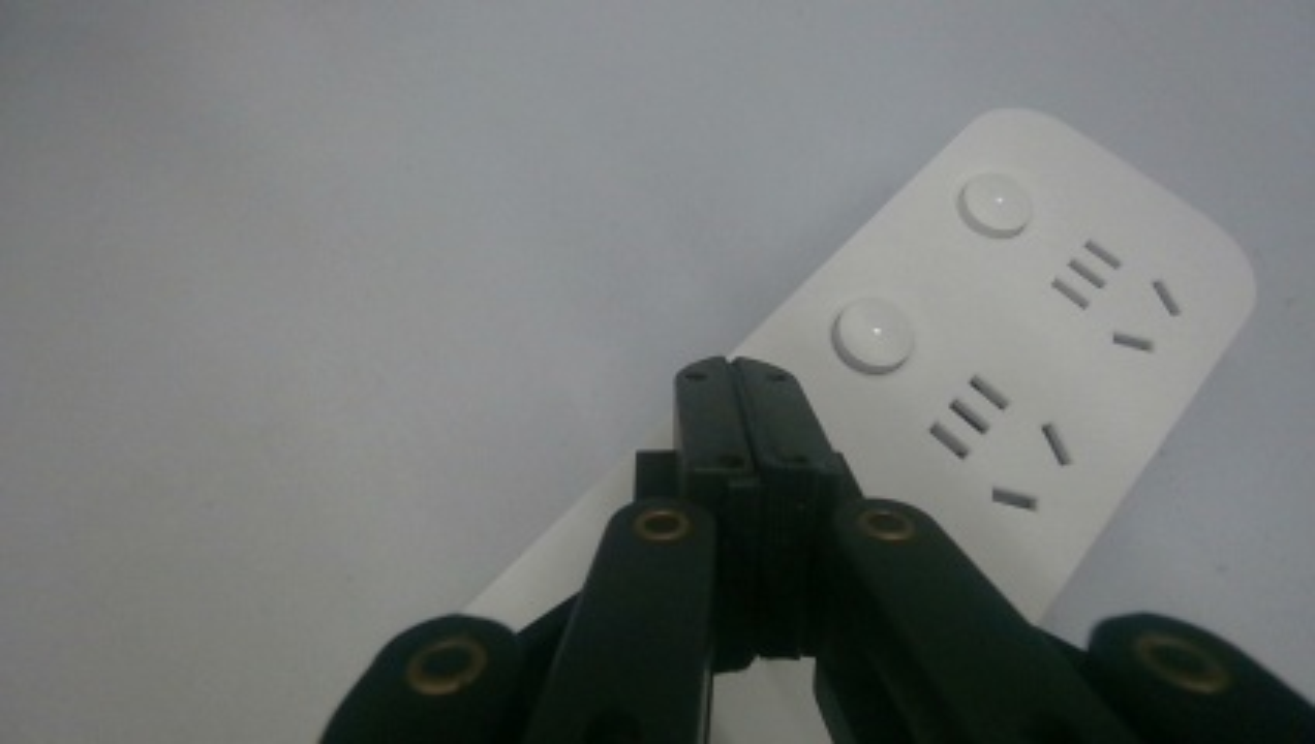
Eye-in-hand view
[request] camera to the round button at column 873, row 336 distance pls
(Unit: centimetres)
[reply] It's roughly 12.4 centimetres from the lens.
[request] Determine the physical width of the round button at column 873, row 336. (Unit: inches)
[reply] Just about 0.6 inches.
